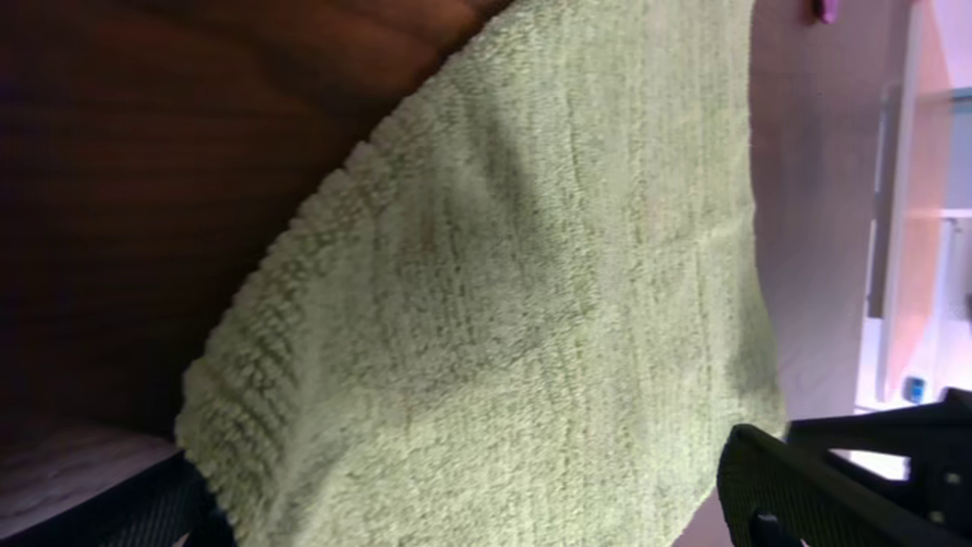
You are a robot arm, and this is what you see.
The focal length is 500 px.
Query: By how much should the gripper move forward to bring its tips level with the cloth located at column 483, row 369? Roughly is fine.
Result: about 0.04 m
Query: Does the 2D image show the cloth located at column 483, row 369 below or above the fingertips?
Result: above
